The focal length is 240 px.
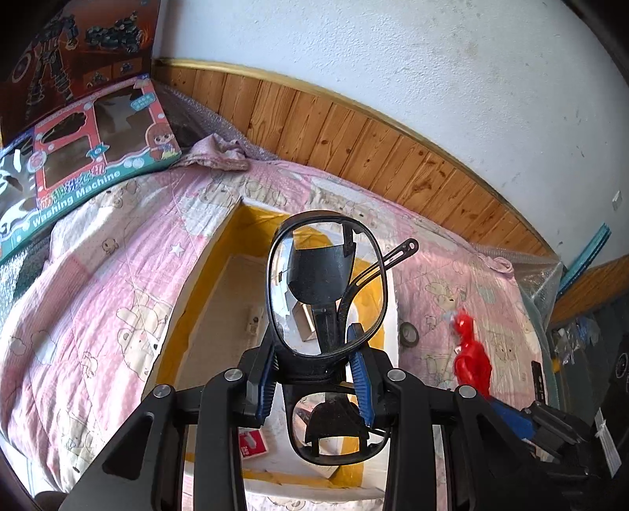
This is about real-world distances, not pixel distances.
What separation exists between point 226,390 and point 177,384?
231 mm

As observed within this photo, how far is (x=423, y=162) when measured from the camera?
0.557 m

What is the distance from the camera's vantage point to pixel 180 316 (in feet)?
0.687

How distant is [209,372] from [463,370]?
0.906 feet

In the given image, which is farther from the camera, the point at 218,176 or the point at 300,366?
the point at 218,176

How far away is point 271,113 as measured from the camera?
50.6 cm

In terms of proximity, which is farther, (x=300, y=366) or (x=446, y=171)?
(x=446, y=171)

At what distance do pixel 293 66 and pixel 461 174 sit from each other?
20.64 inches

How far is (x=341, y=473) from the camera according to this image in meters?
0.216

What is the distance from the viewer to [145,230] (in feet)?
1.125

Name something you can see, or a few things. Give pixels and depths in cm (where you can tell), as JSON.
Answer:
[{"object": "open cardboard box", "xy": [220, 299], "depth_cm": 32.7}, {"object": "pink quilted bed", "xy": [98, 283]}]

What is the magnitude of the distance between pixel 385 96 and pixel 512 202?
21.27 inches

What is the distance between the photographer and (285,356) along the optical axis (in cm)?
9.7

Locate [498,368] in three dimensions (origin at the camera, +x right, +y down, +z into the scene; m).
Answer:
(0.468, 0.259, 0.442)

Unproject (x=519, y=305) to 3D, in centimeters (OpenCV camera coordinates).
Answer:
(75.4, 14.3, 64.4)

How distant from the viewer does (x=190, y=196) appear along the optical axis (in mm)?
426

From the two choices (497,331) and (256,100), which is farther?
(497,331)

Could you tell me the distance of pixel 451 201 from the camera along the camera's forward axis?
0.628 m
